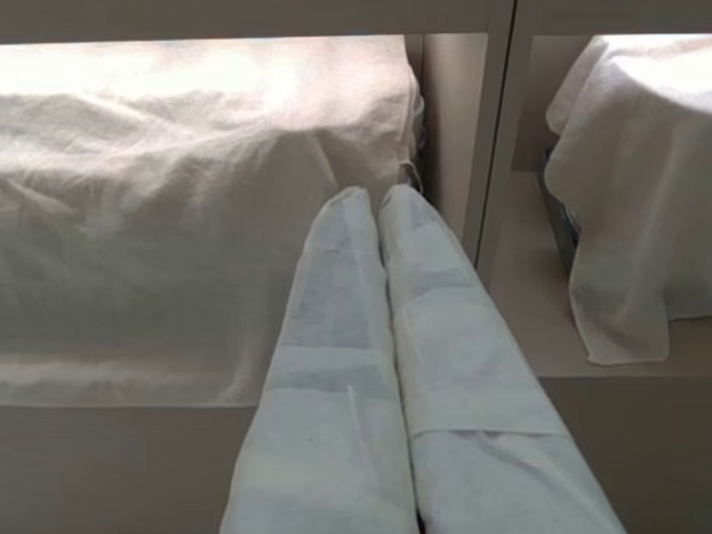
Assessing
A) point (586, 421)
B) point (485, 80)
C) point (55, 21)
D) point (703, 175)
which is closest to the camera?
point (55, 21)

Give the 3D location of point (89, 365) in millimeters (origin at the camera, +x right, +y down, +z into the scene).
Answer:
(-282, 104, 862)

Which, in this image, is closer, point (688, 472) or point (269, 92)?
point (269, 92)

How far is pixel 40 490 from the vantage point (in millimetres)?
998

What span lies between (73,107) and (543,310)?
0.554m

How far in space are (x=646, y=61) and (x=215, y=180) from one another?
0.439m

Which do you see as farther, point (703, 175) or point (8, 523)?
point (8, 523)

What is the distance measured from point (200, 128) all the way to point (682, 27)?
454 mm

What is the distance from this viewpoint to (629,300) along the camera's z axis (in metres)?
0.879

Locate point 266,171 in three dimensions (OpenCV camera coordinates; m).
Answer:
(-0.087, -0.093, 0.802)

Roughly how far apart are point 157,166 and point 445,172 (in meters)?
0.284

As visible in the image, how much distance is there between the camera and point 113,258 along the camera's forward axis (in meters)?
0.835

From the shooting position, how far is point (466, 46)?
0.669 m

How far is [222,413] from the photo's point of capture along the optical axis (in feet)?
2.932

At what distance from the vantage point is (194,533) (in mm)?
1083

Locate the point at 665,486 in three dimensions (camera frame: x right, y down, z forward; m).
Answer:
(0.376, 0.267, 1.029)

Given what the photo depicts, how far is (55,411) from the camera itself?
87.7 centimetres

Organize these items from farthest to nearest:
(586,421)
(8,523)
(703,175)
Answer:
1. (8,523)
2. (586,421)
3. (703,175)

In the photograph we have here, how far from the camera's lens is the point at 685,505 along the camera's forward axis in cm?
106.4

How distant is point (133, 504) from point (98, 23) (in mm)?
666

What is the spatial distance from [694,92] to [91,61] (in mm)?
610

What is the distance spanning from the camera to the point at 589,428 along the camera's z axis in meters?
0.935

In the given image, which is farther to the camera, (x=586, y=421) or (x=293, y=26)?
(x=586, y=421)
